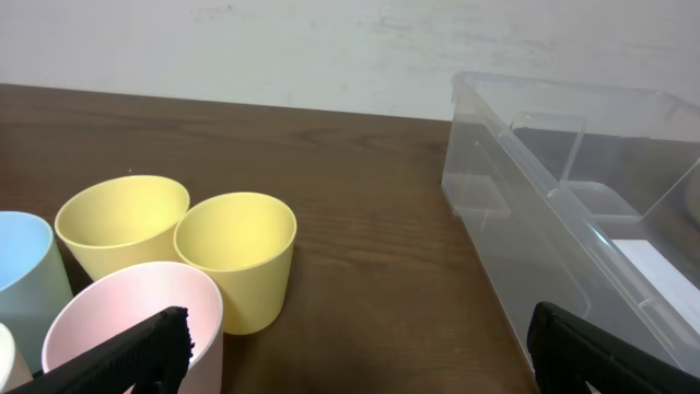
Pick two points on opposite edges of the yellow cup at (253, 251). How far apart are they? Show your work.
Real span ≈ 6.4 cm
Opposite edges: (211, 277), (295, 227)
Span in the image = √((295 − 211)² + (277 − 227)²) = 98 px
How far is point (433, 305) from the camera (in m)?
0.304
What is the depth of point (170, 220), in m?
0.272
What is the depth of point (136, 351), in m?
0.073
